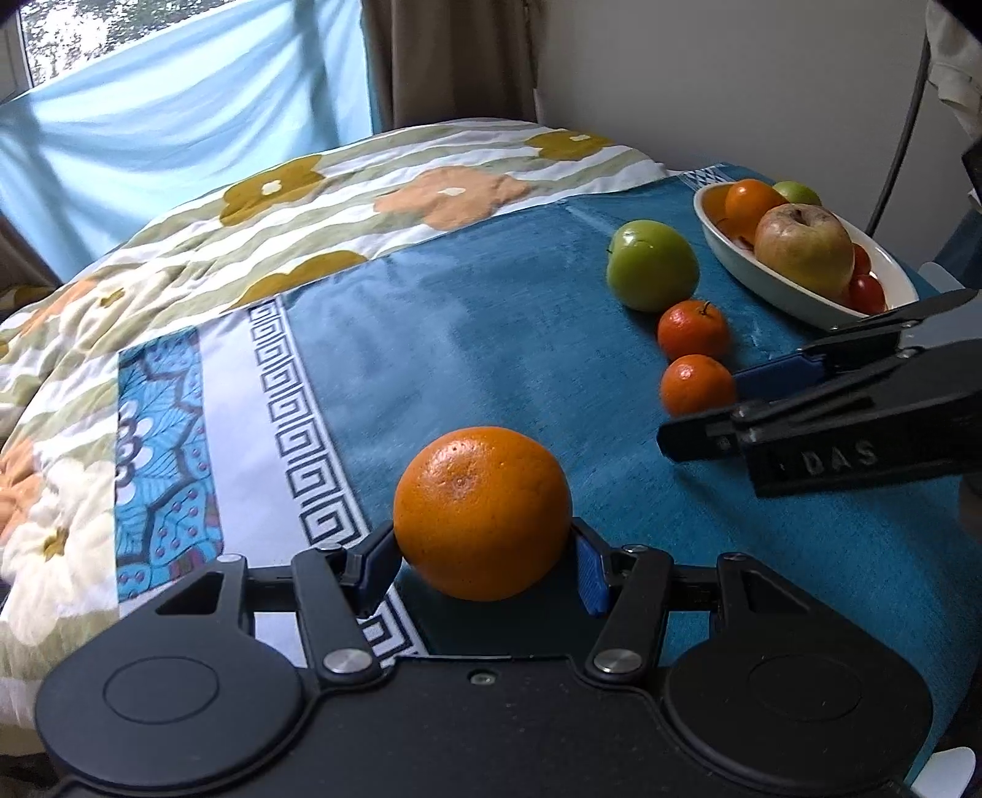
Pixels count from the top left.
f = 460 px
1. What translation vector, in centimetres, points from the camera to the green apple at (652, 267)? Axes: x right, y up, z backward.
(9.2, 8.6, -22.6)
